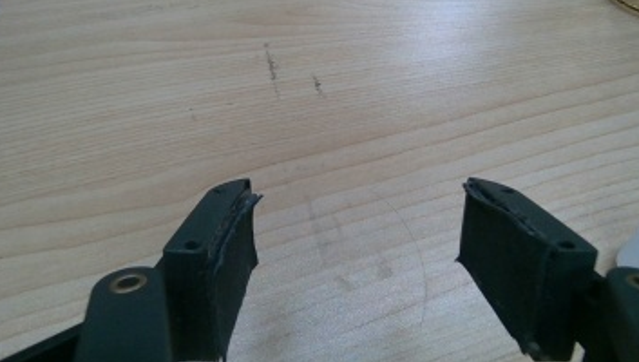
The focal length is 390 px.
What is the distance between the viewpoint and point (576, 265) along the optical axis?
7.0 cm

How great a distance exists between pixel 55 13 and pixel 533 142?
276mm

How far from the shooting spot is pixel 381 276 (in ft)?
0.485

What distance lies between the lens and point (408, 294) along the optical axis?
144 millimetres

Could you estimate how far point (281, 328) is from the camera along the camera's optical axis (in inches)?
5.41

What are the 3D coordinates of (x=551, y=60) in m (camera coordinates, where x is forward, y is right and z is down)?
(0.213, 0.126, -0.065)

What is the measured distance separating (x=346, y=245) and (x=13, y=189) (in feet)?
0.479

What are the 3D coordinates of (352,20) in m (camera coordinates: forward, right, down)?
(0.231, 0.019, -0.094)

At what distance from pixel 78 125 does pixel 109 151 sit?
0.98 inches

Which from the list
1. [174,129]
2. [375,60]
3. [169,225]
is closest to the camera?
[169,225]

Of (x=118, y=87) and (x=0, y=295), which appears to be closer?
(x=0, y=295)

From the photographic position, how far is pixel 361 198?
0.545ft

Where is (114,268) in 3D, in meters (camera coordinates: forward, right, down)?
(0.149, -0.078, 0.034)

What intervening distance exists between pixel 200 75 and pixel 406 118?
4.28 inches

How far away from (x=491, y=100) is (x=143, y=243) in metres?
0.174

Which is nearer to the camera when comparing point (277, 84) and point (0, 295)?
point (0, 295)

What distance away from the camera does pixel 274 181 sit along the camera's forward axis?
171 millimetres

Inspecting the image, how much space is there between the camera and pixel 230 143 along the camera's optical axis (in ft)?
0.596

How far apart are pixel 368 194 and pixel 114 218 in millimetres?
106

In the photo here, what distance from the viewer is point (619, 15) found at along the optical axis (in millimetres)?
235

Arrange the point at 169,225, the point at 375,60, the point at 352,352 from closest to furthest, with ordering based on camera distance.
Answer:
the point at 352,352
the point at 169,225
the point at 375,60

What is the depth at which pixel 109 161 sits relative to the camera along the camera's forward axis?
6.94 inches
